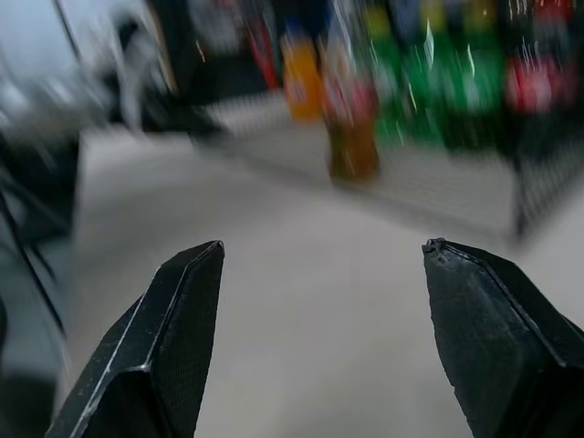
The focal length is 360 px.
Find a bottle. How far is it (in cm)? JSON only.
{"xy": [301, 70], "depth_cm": 60.5}
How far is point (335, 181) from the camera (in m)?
0.398
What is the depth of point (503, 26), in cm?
34.9
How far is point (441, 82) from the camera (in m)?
0.408
